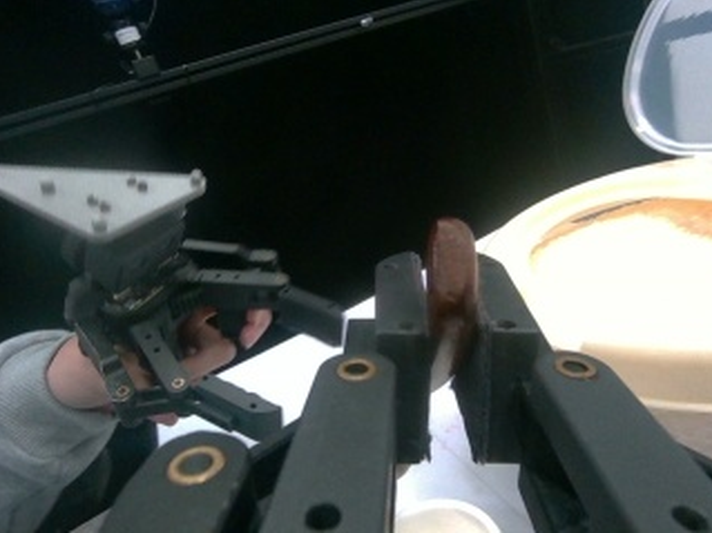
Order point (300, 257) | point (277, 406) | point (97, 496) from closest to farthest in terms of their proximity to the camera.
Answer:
1. point (277, 406)
2. point (97, 496)
3. point (300, 257)

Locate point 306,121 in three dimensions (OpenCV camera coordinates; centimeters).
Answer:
(-11.7, -35.6, 119.8)

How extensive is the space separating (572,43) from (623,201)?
1331 mm

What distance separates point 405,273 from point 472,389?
28 mm

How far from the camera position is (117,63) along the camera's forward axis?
1020 mm

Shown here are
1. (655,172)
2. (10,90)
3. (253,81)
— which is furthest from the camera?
(253,81)

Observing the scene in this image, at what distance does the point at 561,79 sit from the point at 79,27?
4.083ft

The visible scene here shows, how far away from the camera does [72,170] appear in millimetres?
239

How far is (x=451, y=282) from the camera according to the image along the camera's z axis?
3.31 inches

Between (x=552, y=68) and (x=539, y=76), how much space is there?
45 mm

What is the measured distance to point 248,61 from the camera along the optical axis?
1110 mm

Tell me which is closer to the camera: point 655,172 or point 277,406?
point 277,406

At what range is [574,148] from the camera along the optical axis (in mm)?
1464

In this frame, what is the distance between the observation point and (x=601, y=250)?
0.829ft

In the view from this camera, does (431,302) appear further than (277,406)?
No

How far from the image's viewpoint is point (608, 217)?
281 millimetres

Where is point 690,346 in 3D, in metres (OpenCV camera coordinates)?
(0.105, 0.025, 0.144)

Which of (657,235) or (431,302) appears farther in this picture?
(657,235)

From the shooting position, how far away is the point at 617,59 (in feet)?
4.15

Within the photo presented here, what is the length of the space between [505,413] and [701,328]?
0.11 m

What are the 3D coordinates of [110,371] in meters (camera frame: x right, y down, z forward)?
(-0.110, 0.047, 0.226)

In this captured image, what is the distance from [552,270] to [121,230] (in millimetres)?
208

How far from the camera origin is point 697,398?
14.4cm
